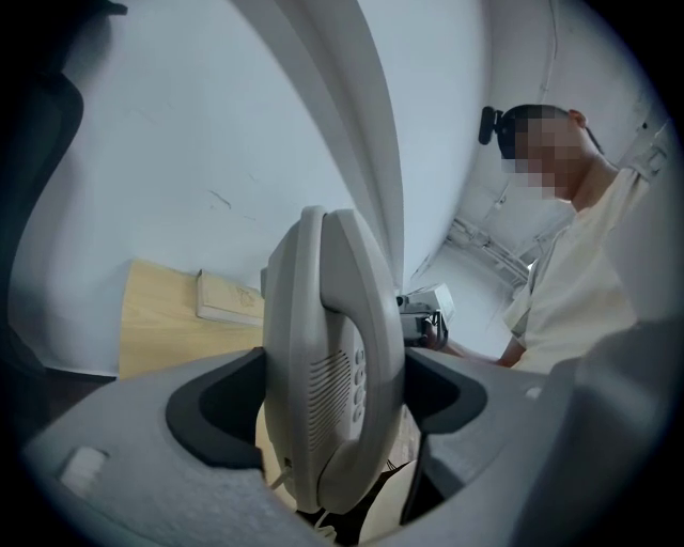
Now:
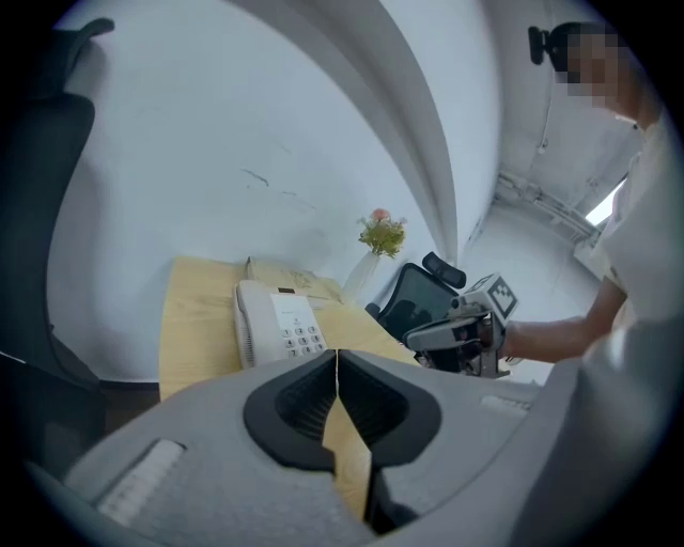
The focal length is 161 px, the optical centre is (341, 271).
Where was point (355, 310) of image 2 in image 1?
hidden
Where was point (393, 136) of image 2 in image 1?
[358, 177]
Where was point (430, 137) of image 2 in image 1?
[390, 184]
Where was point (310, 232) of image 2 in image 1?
[262, 253]
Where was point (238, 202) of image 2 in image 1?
[199, 218]
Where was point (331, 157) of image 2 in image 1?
[295, 189]
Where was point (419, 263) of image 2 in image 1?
hidden
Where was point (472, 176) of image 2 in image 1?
[425, 220]
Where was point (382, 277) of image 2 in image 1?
hidden
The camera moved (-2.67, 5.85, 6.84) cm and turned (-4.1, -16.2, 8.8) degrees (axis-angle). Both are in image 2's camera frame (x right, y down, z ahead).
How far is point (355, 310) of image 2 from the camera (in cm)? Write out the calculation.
Same point in image 1: hidden, so can't triangulate
Depth: about 58.6 cm
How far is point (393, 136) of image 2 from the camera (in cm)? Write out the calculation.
Same point in image 1: (358, 177)
Lens distortion: too large to triangulate
Depth: about 51.6 cm
